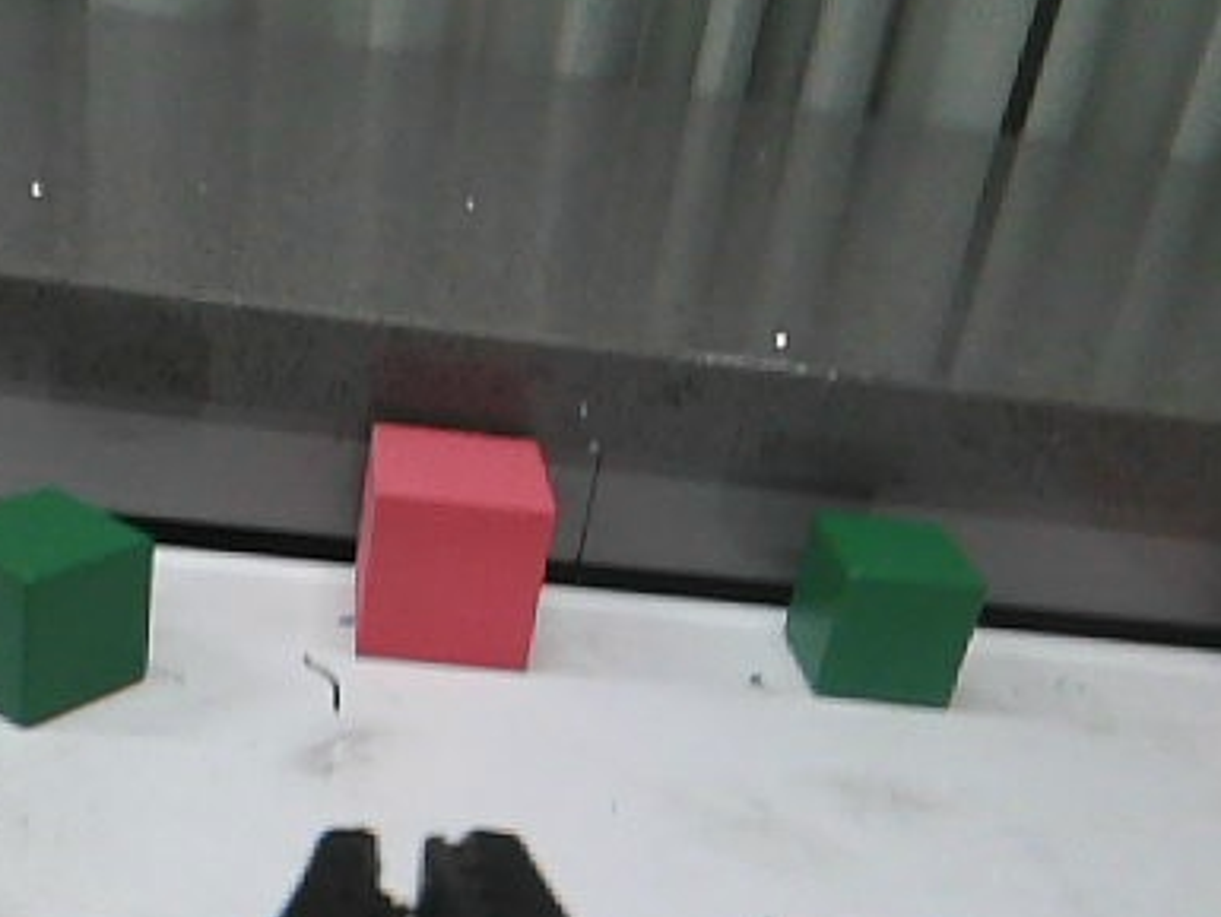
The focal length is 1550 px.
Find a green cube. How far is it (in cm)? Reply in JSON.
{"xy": [36, 579], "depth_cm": 44.0}
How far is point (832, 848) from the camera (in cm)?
46.2
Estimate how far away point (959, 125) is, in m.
1.167
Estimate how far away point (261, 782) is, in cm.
45.1
